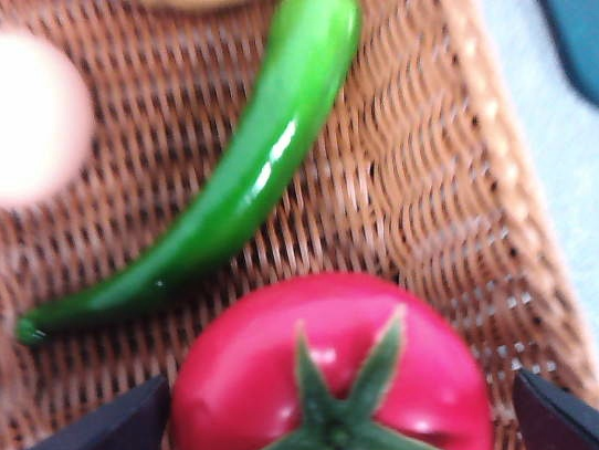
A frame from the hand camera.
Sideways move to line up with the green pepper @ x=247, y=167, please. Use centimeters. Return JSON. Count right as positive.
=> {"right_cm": -3.3}
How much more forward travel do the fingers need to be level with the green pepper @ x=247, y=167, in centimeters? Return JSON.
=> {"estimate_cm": 6.3}
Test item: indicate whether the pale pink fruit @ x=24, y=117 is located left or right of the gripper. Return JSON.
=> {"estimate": "left"}
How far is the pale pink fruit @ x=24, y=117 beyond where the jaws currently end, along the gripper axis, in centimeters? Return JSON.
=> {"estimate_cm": 5.2}
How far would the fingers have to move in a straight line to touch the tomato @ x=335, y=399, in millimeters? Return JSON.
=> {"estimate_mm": 12}
